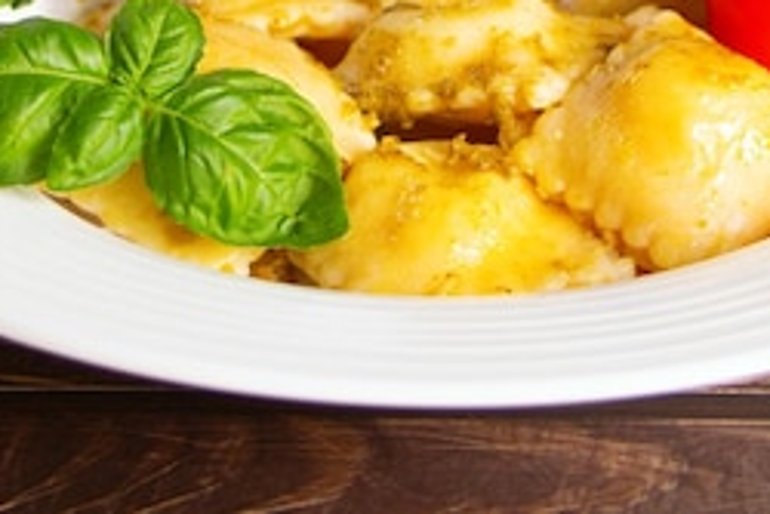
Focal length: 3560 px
Prompt: Determine whether the cooked ravioli @ x=454, y=229 is positioned at a distance of less than 120 cm from the camera. (Y/N)
Response: Y.

Prompt: How far into the scene is the spot at x=192, y=198, counting from the camera in centimeters? Number only.
Response: 62.4

Prompt: depth from camera for the basil leaf sprig @ x=130, y=118
In centimeters, please. Number only.
Response: 63.2

Prompt: Please tell me the depth of the spot at x=158, y=20 as seen from the camera. In centimeters, please. Number only.
Response: 64.3

Prompt: The cooked ravioli @ x=454, y=229 from the spot at x=192, y=198, distance in centimeters? Number only.
Response: 4.7

Prompt: distance from the spot at x=743, y=173 to the basil leaf sprig @ x=130, y=118 in centimeters? Number only.
Response: 11.1

